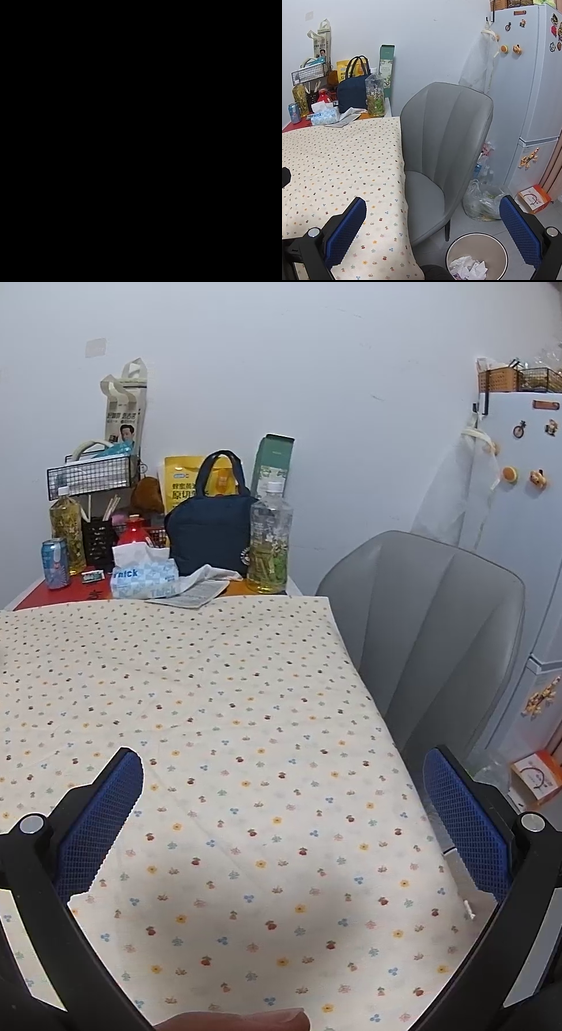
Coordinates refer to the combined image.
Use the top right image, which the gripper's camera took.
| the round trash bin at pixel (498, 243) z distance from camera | 52.7 cm |
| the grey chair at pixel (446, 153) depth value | 72.7 cm |
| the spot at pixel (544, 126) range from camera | 87.5 cm |
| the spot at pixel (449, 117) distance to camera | 72.6 cm |
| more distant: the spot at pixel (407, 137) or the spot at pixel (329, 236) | the spot at pixel (407, 137) |
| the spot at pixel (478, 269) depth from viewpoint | 57.5 cm |
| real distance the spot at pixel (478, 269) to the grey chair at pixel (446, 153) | 58.0 cm |
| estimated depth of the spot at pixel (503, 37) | 88.2 cm |
